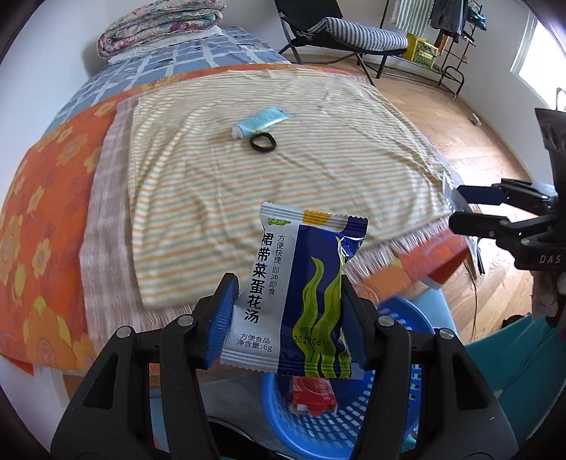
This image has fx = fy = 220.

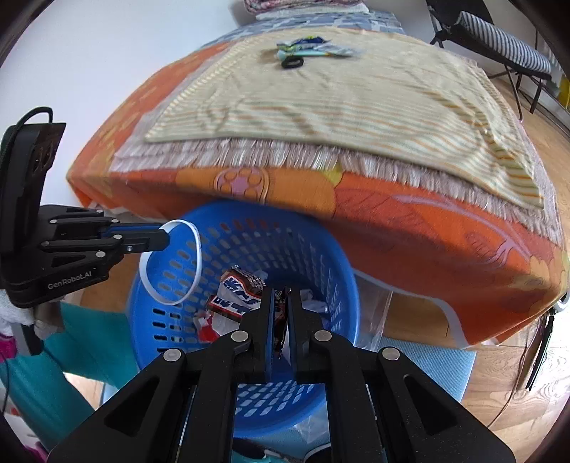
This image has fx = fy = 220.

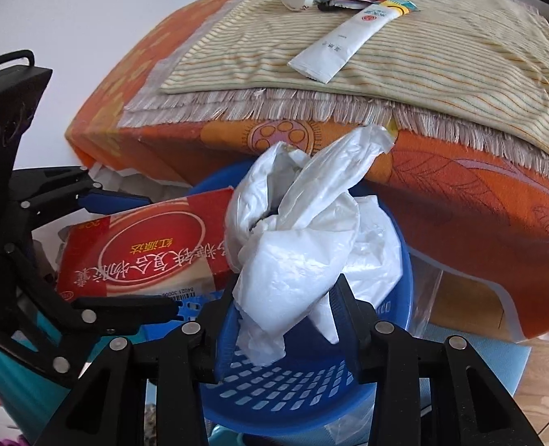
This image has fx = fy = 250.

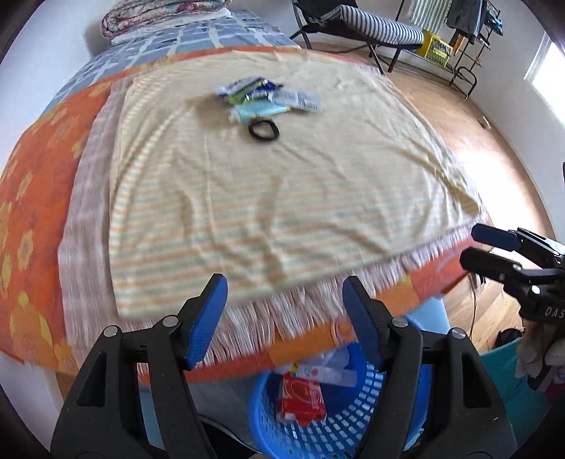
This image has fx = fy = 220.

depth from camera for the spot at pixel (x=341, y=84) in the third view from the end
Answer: roughly 20.4 centimeters
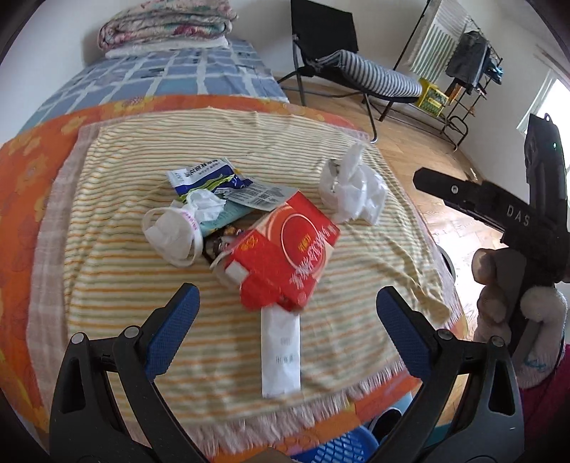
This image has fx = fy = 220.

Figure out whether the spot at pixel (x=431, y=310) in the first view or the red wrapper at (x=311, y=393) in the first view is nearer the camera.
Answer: the red wrapper at (x=311, y=393) in the first view
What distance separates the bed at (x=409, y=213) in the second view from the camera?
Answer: roughly 13.6 centimeters
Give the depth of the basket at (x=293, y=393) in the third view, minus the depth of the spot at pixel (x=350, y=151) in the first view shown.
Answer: -9.2 centimeters
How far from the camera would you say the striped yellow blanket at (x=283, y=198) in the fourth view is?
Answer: roughly 20.6 centimeters
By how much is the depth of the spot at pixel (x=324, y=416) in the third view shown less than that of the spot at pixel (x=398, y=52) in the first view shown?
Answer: 67.7 centimeters
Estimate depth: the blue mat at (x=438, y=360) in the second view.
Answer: roughly 29.3 centimeters
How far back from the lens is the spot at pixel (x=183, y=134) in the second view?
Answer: roughly 23.2 centimeters
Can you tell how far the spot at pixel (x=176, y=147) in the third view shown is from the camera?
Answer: roughly 24.9 centimeters
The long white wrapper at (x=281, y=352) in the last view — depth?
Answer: roughly 17.6 centimeters
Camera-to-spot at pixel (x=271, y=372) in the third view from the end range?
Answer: roughly 29.6 centimeters
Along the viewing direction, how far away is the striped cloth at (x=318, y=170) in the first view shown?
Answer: roughly 27.5 centimeters
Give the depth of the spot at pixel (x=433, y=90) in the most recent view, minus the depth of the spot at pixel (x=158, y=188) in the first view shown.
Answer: 112.7 centimeters
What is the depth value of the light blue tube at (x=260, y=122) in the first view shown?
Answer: roughly 29.9 centimeters
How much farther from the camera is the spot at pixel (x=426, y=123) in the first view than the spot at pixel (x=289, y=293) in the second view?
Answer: 98.7 centimeters
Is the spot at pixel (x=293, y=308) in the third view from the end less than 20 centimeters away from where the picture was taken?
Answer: yep
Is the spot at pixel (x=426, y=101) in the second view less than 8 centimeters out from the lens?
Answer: nope
